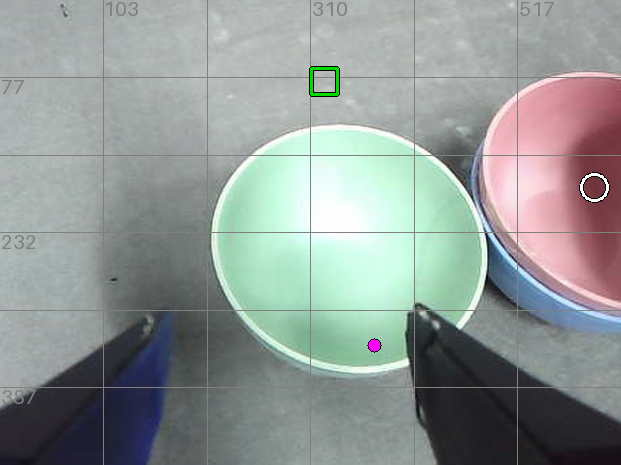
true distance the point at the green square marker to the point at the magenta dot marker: 23.3 centimeters
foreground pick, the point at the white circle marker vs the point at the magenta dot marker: the point at the magenta dot marker
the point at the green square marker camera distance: 48.9 centimeters
